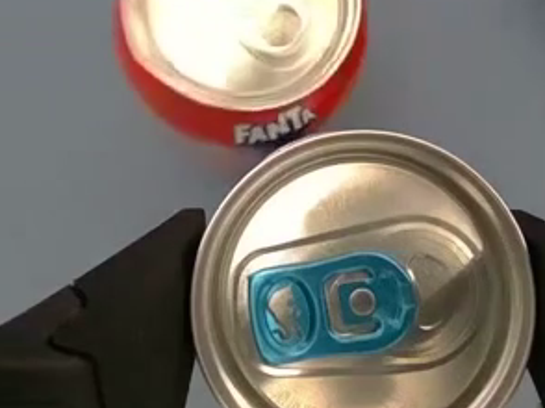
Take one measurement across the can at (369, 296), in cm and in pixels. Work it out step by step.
Real span: about 4.8 cm
Edges: (191, 296), (532, 296)
Apparent span = 532 - 191 = 341 px
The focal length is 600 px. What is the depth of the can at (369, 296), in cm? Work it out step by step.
Depth = focal length * real span / apparent span = 600 * 4.8 / 341 = 8.4 cm
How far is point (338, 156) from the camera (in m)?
0.090
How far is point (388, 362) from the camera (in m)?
0.085
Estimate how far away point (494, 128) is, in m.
0.263
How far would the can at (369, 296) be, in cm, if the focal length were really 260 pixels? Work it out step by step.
Depth = focal length * real span / apparent span = 260 * 4.8 / 341 = 3.7 cm
